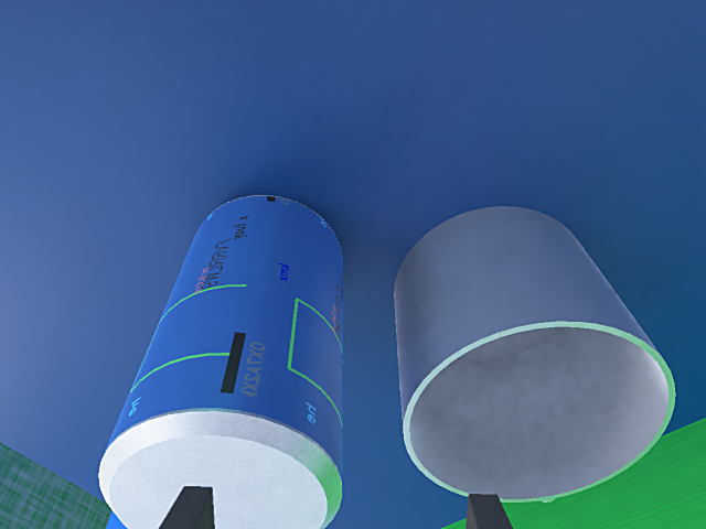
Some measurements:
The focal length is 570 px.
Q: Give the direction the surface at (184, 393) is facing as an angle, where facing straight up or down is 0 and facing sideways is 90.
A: 90°
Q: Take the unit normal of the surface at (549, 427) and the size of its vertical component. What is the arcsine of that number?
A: 2°
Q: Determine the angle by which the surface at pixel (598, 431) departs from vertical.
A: 2°
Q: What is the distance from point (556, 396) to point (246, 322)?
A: 159 mm
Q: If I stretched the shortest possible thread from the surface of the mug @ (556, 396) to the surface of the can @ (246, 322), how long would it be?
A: 23 mm
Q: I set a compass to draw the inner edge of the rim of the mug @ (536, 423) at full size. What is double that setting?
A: 90 mm
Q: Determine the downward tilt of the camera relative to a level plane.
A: 56°
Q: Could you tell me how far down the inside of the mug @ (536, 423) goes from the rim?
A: 76 mm
